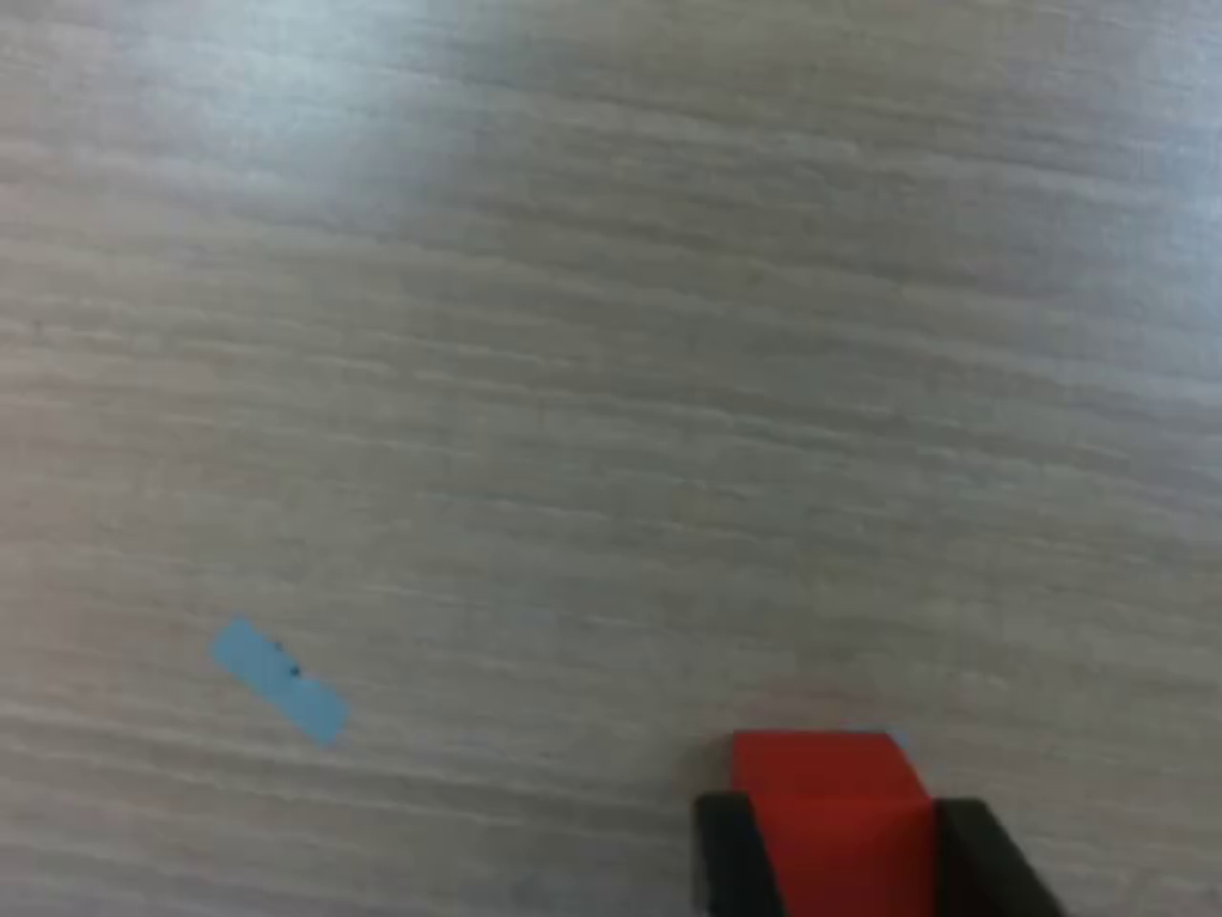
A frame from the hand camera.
Query: How long is the small blue tape scrap, measured along its longest visible side? (Unit: centimeters)
Result: 2.4 centimeters.
Query: Which is nearer to us in this shot, the red cube or the small blue tape scrap?
Result: The red cube.
